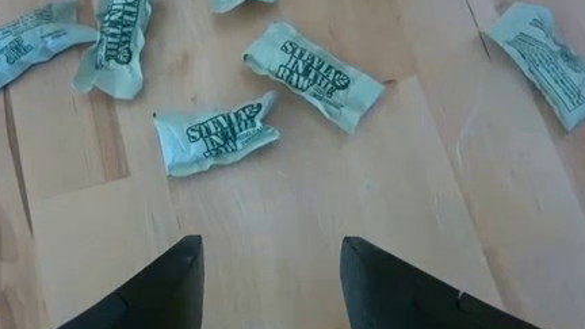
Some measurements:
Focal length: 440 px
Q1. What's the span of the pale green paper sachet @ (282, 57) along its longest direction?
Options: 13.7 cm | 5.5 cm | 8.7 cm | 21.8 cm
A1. 5.5 cm

